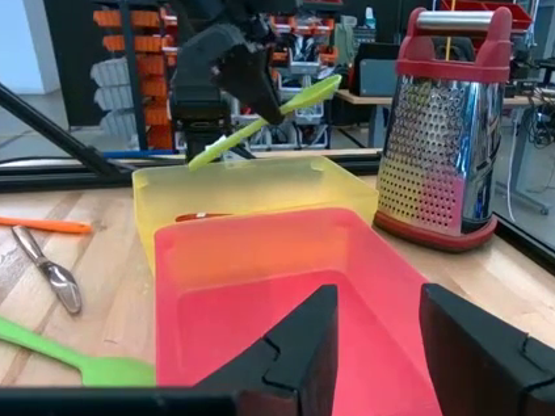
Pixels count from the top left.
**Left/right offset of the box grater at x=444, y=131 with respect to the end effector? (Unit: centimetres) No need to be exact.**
11 right

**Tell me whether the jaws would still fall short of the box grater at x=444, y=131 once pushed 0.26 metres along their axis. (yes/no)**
Yes

